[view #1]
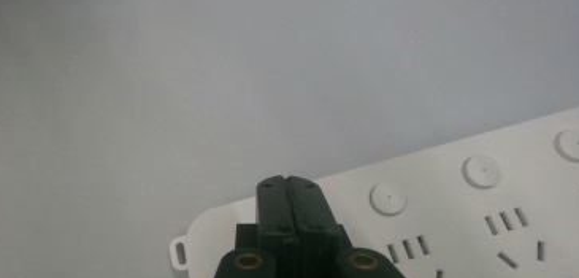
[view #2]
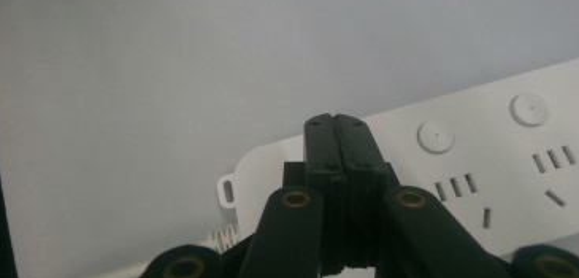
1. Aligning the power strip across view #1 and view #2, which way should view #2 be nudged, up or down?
down
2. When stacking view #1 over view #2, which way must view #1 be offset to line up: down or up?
up
